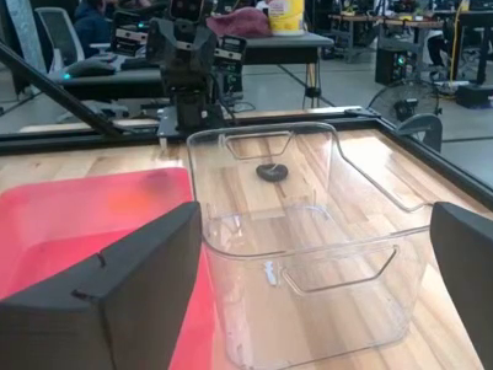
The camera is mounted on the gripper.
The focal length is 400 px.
the red tray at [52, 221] lateral offset relative to the gripper	Left by 10 inches
the red tray forward separation from the jaw tips along the gripper's axis	11 inches
